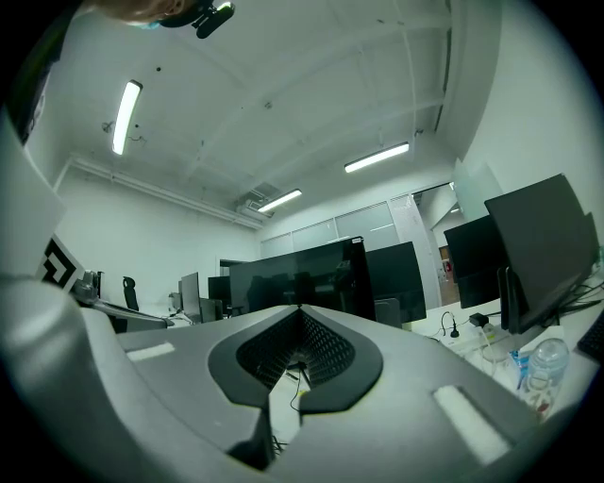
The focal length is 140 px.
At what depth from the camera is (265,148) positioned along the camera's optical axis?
7.866 ft

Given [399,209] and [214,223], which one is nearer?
[399,209]

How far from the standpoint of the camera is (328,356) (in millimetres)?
70

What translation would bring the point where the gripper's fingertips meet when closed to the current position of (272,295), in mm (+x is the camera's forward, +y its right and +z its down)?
(347, -97, 141)

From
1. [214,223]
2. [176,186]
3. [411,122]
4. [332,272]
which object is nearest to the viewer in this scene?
[332,272]

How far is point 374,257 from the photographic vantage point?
62.8 cm

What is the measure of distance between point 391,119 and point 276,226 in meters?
3.530

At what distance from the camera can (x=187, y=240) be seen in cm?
253.2

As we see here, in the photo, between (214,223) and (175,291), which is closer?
(175,291)

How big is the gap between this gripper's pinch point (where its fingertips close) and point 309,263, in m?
0.299

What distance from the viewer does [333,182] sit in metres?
3.135

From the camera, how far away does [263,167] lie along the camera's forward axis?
2.841 meters

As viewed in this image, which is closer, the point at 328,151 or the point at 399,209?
the point at 399,209

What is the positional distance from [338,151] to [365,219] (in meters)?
1.523

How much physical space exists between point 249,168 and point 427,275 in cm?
399.7

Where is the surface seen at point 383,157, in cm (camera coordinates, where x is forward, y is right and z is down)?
(193.5, 129.1, -130.0)

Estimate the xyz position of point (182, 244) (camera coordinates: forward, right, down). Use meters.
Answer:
(2.425, -2.477, 0.141)

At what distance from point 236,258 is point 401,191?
13.166 feet

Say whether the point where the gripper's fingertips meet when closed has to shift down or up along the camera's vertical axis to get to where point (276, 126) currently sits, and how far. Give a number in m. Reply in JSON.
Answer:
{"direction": "up", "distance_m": 1.897}

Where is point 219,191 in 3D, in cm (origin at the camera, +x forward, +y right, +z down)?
(315.3, -207.2, -114.1)

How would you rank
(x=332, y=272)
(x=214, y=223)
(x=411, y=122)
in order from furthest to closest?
(x=214, y=223)
(x=411, y=122)
(x=332, y=272)

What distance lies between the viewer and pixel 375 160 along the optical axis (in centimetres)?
201.7

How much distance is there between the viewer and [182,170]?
7.388 feet

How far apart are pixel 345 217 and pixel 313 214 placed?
2.523ft

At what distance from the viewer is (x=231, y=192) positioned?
3.299 meters

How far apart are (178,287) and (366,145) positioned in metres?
4.609

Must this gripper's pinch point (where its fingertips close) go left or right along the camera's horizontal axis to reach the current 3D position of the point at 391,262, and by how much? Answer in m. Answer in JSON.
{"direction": "right", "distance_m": 0.409}
